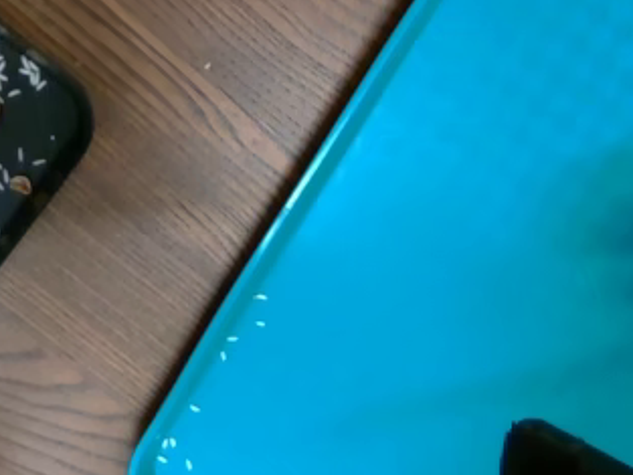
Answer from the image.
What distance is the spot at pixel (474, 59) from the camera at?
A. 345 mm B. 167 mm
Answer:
A. 345 mm
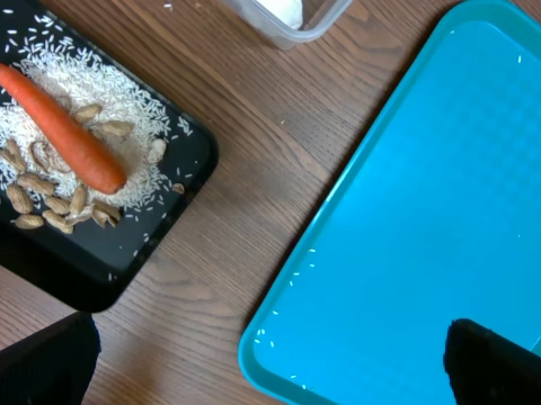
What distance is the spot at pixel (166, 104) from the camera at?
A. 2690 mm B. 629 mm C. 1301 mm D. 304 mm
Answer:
D. 304 mm
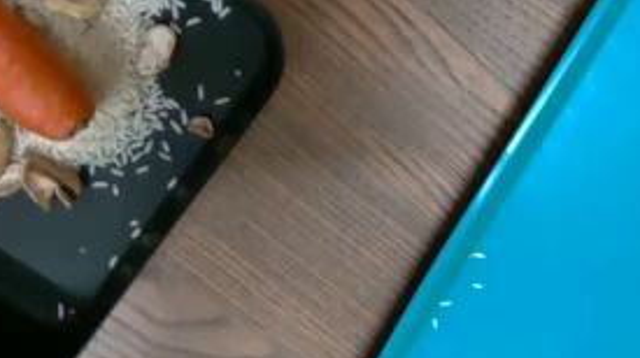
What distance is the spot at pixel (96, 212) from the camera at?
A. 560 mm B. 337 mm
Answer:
B. 337 mm
